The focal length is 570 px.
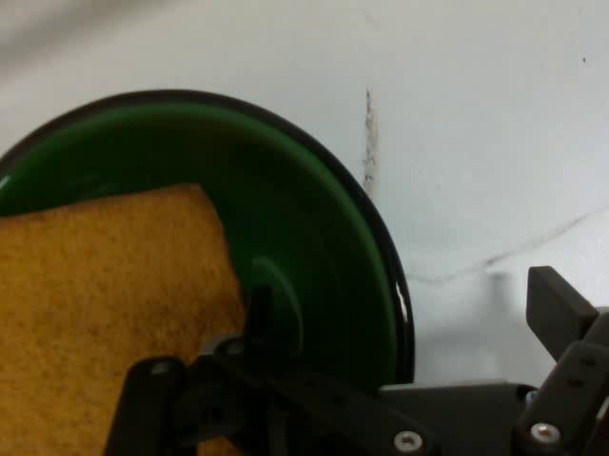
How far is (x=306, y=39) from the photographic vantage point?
0.792 ft

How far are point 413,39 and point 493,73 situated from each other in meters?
0.035

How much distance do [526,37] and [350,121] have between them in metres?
0.076

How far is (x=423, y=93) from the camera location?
0.231 meters

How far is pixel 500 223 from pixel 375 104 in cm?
6.8

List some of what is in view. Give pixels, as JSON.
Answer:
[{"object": "bowl", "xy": [385, 256]}]

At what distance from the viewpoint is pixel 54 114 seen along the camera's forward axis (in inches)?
9.87

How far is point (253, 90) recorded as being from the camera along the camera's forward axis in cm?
24.1

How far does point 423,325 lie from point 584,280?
0.060 m

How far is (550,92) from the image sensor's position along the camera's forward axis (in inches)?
8.86

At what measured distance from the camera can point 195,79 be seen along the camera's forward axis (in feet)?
0.804

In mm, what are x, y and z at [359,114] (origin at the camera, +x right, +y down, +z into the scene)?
(22, -46, 233)

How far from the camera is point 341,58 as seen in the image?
23.8 centimetres

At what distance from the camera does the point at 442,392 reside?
11.1cm

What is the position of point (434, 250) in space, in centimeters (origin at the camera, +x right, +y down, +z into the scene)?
(5.0, 0.9, 22.1)
